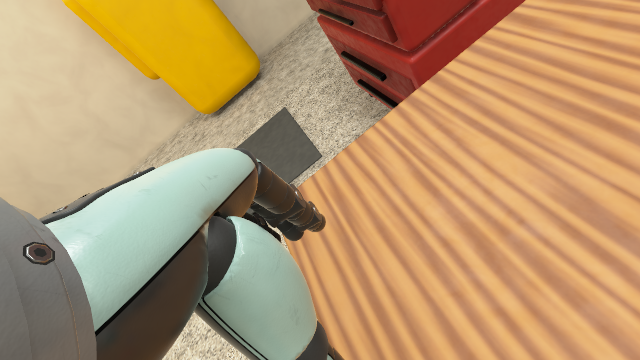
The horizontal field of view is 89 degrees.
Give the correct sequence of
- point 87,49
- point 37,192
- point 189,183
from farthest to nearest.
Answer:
1. point 37,192
2. point 87,49
3. point 189,183

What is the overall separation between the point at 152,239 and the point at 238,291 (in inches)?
1.08

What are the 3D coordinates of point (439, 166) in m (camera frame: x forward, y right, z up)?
(0.522, 0.190, 0.022)

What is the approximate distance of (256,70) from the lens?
10.800ft

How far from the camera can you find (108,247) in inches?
2.38

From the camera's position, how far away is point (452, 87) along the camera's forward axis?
60.7cm

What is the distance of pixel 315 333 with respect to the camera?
10.5cm

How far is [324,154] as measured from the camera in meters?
2.10

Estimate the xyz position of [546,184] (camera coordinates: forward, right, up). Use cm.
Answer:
(41.8, 28.9, -0.6)

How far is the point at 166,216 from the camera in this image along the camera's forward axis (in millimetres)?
74

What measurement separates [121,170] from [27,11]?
169.1 centimetres

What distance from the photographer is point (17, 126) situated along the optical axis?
322.3 centimetres

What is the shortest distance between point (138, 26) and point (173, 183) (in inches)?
128.59

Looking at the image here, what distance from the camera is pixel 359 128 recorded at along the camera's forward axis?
6.754 feet

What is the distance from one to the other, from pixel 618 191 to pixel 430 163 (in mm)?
231

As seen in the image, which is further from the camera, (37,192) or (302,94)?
(37,192)

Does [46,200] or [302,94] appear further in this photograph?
[46,200]

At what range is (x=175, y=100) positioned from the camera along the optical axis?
11.897 feet

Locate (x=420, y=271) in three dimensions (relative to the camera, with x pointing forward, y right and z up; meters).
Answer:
(0.441, 0.135, -0.123)

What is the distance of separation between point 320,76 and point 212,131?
4.156 ft

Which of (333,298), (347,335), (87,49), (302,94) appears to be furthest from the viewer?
(87,49)

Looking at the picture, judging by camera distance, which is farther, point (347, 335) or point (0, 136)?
point (0, 136)

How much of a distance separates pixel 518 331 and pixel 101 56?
3.89 m
